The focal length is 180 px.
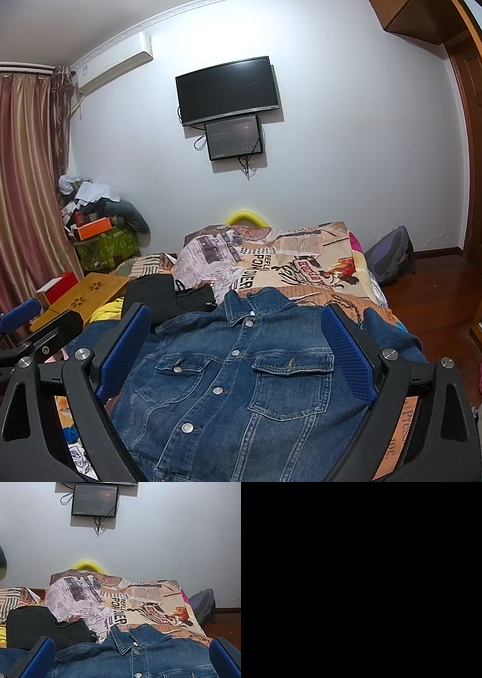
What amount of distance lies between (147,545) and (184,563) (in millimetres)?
431

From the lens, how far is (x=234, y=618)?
189.8cm

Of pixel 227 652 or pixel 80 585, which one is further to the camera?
pixel 80 585

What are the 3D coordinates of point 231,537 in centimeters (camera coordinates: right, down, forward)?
(123.3, -48.3, 174.8)

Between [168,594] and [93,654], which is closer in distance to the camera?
[93,654]

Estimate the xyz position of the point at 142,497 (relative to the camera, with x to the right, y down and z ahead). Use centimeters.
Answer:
(19.1, -75.6, 155.9)

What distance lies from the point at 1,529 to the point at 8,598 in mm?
906

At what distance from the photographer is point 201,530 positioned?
1694 millimetres

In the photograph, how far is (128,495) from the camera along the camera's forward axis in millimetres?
1543

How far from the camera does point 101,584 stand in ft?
3.229

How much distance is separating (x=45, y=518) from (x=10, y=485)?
0.546m

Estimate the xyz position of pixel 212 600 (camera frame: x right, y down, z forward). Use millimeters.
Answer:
(880, 187, 1599)

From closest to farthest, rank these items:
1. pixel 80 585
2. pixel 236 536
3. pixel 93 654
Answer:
pixel 93 654 → pixel 80 585 → pixel 236 536

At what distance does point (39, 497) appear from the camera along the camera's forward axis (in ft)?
4.807

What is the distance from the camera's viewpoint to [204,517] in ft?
5.440

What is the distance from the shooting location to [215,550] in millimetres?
1776

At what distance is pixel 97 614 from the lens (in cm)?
70.1

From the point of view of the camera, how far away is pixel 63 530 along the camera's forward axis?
158.9 cm

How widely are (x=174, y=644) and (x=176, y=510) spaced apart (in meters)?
1.464

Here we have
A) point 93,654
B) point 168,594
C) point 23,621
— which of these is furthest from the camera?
point 168,594

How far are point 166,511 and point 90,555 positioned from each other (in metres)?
0.828

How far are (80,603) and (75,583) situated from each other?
13.0 cm

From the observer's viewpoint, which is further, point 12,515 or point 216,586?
point 216,586
